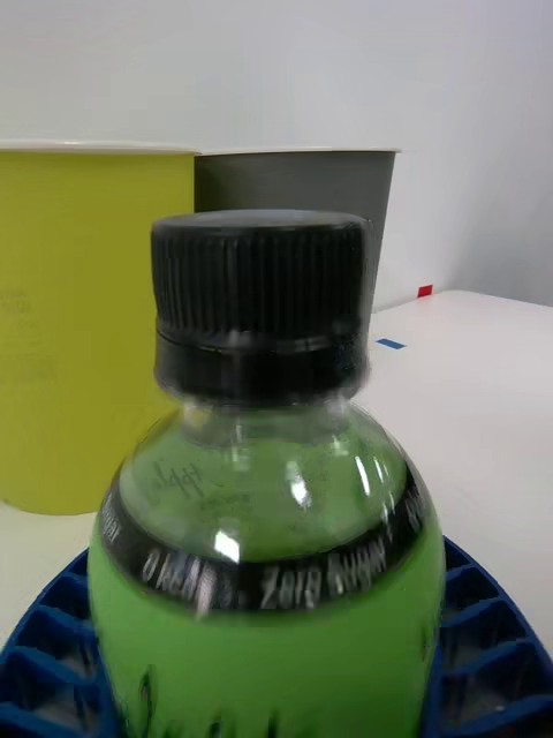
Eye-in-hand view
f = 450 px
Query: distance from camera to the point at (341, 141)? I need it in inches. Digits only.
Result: 22.5
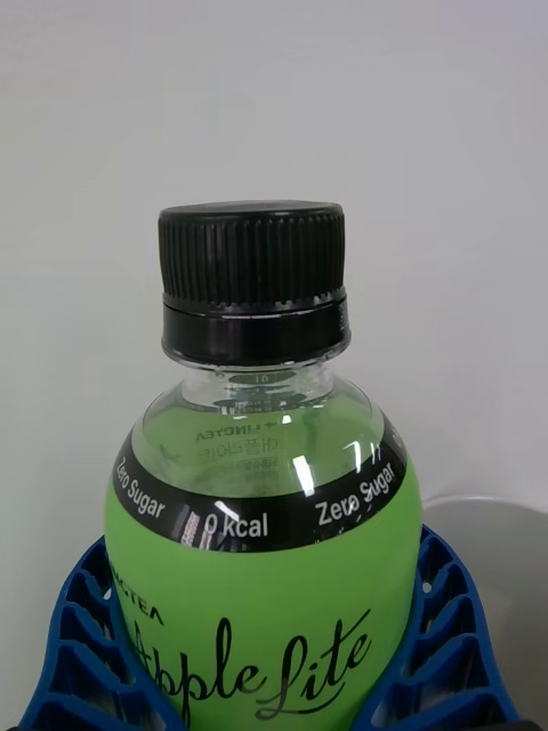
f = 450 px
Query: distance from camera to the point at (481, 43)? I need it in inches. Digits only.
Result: 10.6
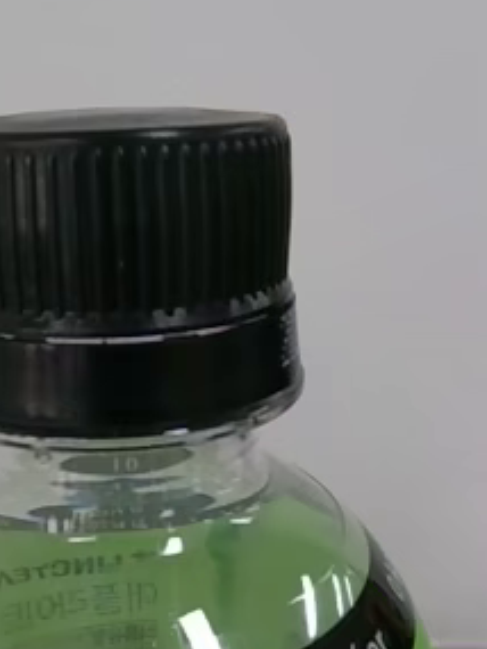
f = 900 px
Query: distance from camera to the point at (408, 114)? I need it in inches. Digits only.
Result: 16.0
